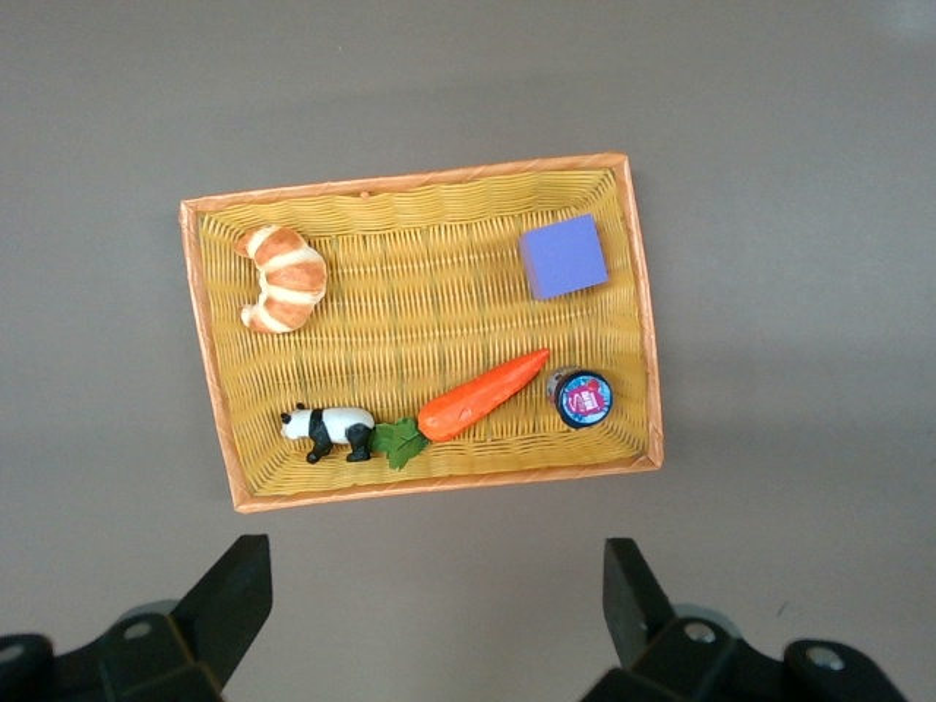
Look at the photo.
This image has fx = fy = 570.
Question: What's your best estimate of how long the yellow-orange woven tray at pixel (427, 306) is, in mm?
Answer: 397

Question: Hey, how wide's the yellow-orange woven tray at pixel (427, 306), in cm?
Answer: 27.8

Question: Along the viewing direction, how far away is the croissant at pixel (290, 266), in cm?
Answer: 50.5

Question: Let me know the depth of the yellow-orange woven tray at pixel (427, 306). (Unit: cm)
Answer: 55.6

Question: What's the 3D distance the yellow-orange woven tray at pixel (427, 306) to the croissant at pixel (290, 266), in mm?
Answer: 133

